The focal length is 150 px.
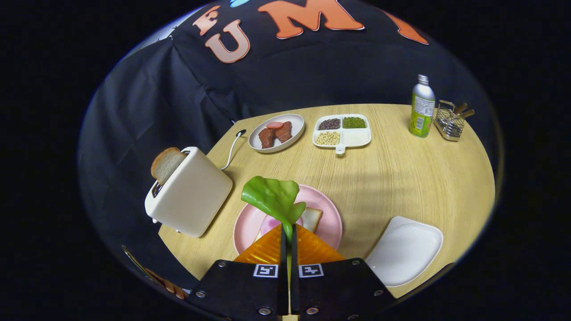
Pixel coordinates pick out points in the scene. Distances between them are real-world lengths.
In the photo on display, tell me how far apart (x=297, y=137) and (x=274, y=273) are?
414 millimetres

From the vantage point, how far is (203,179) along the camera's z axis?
299 mm

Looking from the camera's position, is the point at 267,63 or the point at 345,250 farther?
the point at 267,63

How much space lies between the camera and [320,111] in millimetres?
542

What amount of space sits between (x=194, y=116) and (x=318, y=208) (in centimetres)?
109.1

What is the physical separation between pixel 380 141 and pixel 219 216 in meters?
0.479

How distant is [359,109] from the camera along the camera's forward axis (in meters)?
0.461

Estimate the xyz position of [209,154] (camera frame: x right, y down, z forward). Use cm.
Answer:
(-38.9, -7.0, 63.6)

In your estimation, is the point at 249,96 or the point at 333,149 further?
the point at 249,96

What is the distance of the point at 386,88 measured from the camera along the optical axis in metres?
0.423

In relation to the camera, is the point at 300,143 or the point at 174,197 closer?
the point at 174,197

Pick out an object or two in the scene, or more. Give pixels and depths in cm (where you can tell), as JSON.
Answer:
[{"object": "pink round slice", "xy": [269, 223], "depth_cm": 24.5}, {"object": "green bottle", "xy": [422, 107]}, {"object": "round wooden table", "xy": [392, 178], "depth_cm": 24.6}, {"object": "leafy greens", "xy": [272, 196], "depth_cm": 14.3}, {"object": "wire caddy", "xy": [450, 120]}, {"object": "pink plate", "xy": [331, 219], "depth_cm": 22.8}]

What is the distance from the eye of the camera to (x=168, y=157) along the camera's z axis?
233 millimetres

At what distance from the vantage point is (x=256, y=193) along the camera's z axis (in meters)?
0.136

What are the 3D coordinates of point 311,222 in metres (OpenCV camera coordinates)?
(0.037, 0.108, 0.231)

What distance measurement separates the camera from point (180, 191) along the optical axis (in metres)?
0.245

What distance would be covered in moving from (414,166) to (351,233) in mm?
216

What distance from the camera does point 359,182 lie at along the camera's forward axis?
275mm
